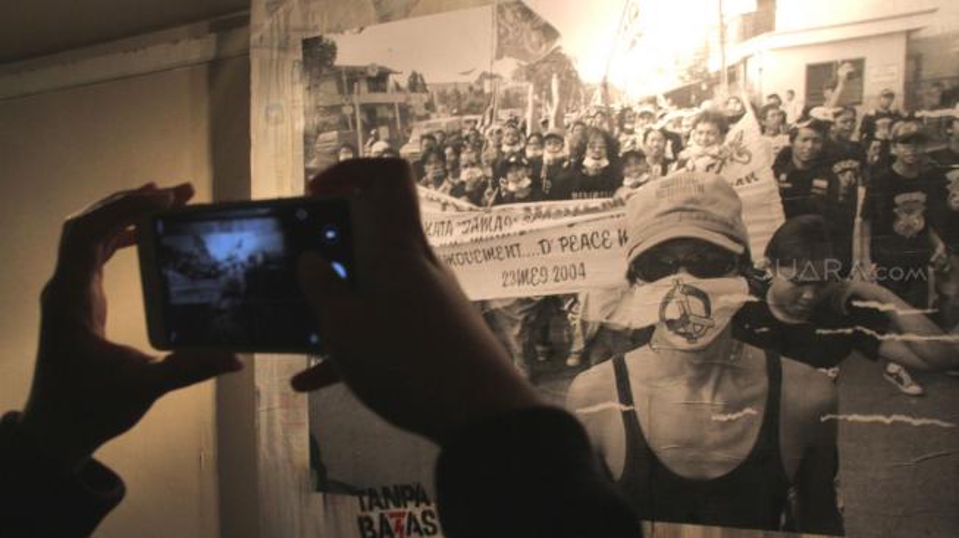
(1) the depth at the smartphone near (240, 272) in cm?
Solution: Roughly 49.4 centimeters from the viewpoint.
